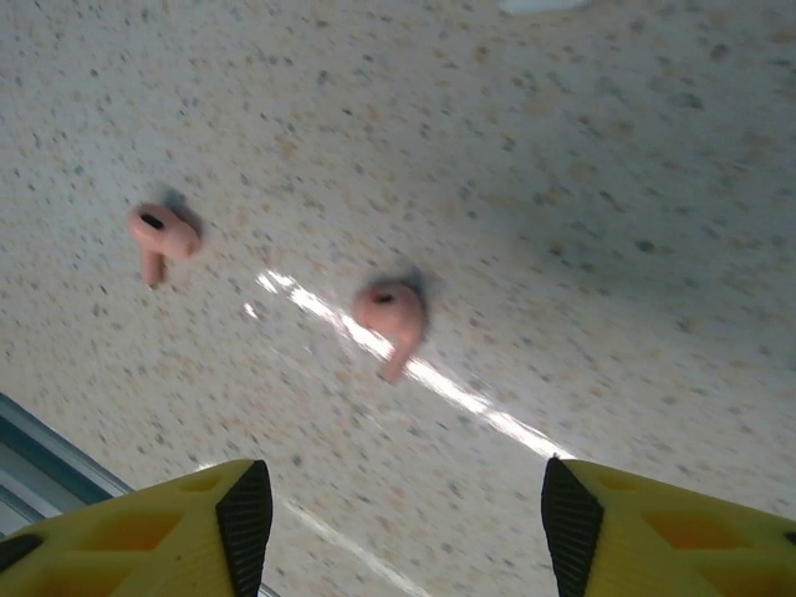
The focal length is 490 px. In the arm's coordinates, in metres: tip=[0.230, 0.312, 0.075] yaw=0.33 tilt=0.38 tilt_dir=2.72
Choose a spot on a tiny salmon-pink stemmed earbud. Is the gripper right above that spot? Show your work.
Tiny salmon-pink stemmed earbud: at (162, 235)
Spot straight below the gripper: (462, 373)
Error right in the picture ≈ -0.098 m
Error up in the picture ≈ 0.043 m
Picture right, in the arm's axes = (cos(yaw), sin(yaw)) = (cos(0.33), sin(0.33)) = (0.946, 0.324)
Picture up, in the arm's axes = (-sin(yaw), cos(yaw)) = (-0.324, 0.946)
Move = error right * picture right + error up * picture up = -0.098 * (0.946, 0.324) + 0.043 * (-0.324, 0.946) = (-0.107, 0.009) m
New position = tip + move = (0.230, 0.312) + (-0.107, 0.009) = (0.123, 0.321) m
Distance to move = sqrt((-0.107)^2 + 0.009^2) = 0.107 m
Lined up (within 0.02 m)? 0.107 >= 0.02, so no
